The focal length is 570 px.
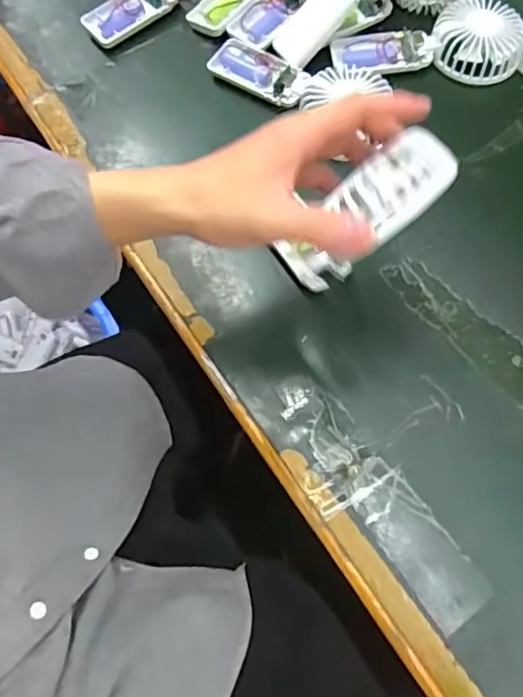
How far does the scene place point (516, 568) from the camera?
0.389m

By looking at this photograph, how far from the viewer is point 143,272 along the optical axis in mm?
482

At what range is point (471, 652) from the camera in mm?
379

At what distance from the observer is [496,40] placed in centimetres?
48.6

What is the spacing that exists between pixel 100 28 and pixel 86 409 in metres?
0.371

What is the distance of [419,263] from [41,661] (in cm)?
39.4

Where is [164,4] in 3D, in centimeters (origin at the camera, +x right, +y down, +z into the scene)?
(-9.9, -34.9, 55.2)

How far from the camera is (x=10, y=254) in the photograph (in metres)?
0.340

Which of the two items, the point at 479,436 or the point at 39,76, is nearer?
the point at 479,436

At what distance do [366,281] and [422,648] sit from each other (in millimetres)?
262

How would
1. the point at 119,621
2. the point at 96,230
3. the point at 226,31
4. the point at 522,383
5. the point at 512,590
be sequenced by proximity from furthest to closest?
the point at 226,31 → the point at 119,621 → the point at 522,383 → the point at 512,590 → the point at 96,230

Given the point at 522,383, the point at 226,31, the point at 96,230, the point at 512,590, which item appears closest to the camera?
the point at 96,230

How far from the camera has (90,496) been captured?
0.524m

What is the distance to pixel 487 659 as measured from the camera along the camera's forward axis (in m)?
0.376

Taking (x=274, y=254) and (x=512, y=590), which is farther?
(x=274, y=254)

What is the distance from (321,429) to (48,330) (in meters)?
0.755

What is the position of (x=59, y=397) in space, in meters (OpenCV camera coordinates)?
(-0.188, 0.044, 0.560)

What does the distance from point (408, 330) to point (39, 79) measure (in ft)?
1.387

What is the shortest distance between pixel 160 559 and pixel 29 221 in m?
0.345

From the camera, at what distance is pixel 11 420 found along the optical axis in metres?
0.536

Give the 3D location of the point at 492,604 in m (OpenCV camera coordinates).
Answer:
(0.153, 0.167, 0.385)

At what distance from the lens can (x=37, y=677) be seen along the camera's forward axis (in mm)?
410

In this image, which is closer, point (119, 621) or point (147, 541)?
point (119, 621)
